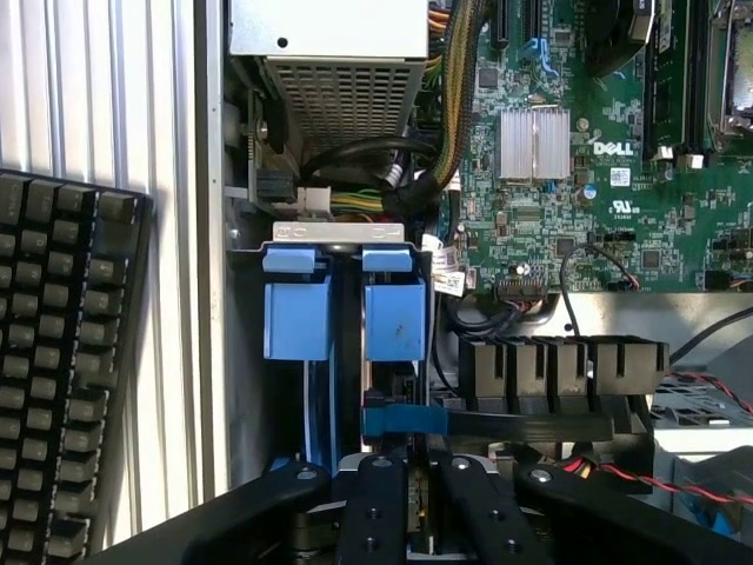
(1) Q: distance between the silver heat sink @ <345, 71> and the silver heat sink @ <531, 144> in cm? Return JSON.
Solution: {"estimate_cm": 17.2}
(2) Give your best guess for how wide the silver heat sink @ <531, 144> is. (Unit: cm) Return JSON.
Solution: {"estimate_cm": 4.5}
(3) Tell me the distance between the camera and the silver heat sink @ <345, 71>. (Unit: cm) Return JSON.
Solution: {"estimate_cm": 15.5}
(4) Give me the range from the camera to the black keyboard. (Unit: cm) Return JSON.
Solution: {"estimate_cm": 27.7}
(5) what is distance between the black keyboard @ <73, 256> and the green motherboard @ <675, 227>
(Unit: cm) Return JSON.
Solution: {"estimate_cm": 38.3}
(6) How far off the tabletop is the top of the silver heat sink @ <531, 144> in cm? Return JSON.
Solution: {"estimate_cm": 2.5}
